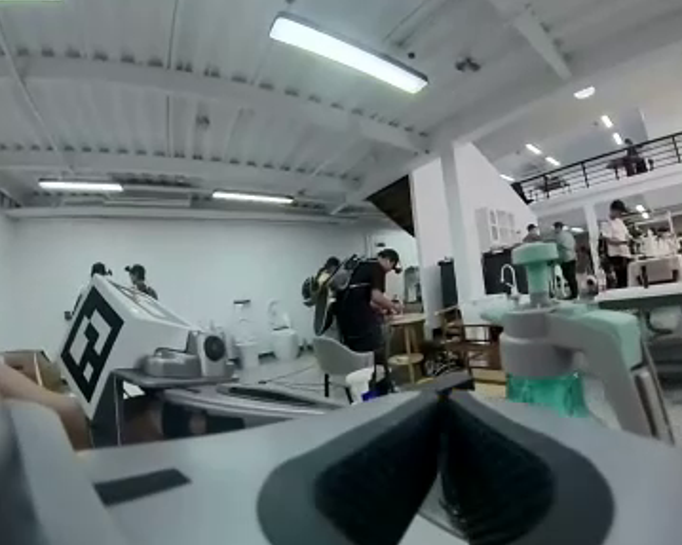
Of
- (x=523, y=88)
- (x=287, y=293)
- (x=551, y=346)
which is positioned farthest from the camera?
(x=287, y=293)

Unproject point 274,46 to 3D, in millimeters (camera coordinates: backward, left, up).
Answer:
(-1889, 620, 1659)

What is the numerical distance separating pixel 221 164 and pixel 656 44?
490.5 cm

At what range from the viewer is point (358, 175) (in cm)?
453.8

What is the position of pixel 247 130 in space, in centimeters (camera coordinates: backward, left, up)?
(-308.2, 110.4, 152.9)

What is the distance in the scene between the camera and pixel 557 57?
1433 millimetres

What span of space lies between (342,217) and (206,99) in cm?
371.7

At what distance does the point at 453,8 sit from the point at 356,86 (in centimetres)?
114.4

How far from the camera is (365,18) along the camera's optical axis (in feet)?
5.189

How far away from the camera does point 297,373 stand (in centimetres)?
414.3

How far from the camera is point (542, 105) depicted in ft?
6.718

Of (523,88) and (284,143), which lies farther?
(284,143)

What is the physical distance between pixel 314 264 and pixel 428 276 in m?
2.485

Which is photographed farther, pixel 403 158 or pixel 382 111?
pixel 403 158

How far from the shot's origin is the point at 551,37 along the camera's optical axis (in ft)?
4.577

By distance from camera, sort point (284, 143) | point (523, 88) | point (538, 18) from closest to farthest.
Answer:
point (538, 18)
point (523, 88)
point (284, 143)

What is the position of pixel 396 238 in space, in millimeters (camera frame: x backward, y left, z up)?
(-5749, -1094, 695)

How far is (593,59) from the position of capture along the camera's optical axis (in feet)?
4.459

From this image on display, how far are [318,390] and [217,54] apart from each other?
330.8 cm

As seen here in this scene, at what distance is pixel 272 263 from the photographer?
17.380 ft

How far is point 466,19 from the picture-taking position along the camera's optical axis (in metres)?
1.459

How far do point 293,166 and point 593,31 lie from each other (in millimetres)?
3890

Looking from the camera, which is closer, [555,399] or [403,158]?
[555,399]
